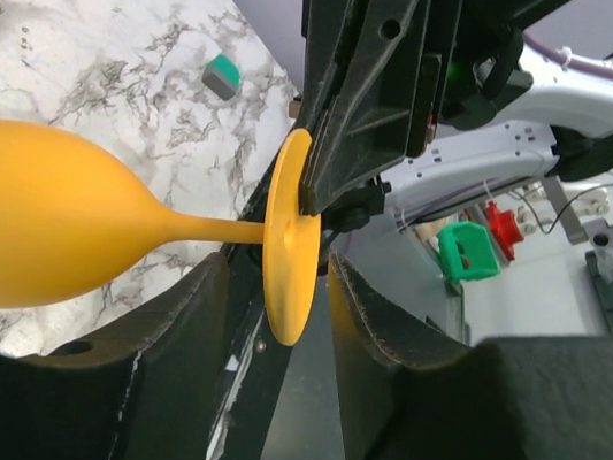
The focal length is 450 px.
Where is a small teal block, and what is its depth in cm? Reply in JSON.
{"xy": [221, 76], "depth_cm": 57.3}
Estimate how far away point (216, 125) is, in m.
0.56
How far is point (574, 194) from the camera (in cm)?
78.3
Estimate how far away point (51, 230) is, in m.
0.14
